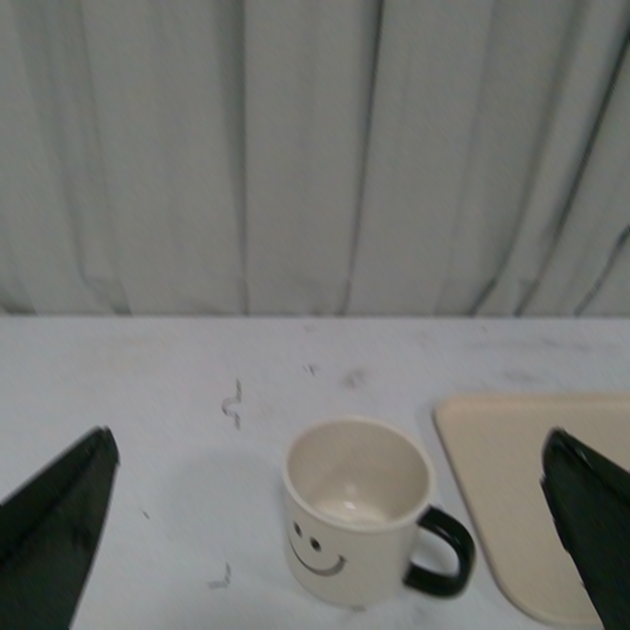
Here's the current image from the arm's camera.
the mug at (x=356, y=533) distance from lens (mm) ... 288
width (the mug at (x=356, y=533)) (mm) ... 90
